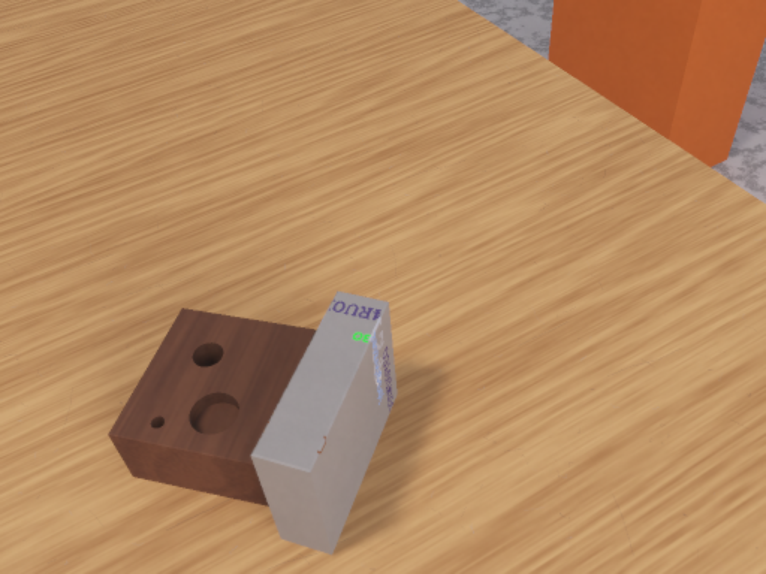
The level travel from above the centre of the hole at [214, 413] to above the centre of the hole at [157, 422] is 0.025 m.
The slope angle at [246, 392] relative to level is 0 degrees.
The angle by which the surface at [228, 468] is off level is 90 degrees.
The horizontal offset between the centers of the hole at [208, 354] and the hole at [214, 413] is 0.035 m.
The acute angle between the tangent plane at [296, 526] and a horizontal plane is 90 degrees.
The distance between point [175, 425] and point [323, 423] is 0.083 m.
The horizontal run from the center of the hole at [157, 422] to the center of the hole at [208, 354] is 0.041 m.
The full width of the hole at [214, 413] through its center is 0.023 m.
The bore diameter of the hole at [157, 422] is 0.006 m.
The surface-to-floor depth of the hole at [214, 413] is 0.008 m.
